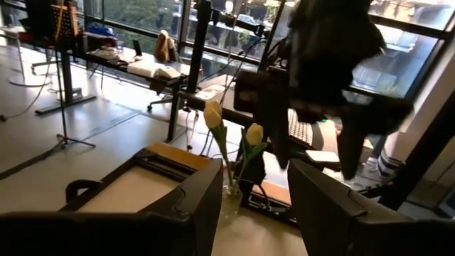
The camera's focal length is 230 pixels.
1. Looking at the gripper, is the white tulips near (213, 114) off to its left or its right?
Left
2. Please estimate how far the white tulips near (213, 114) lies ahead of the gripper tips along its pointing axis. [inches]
14.7 in
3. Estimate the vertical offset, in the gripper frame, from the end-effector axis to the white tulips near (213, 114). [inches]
Down by 3.1 in
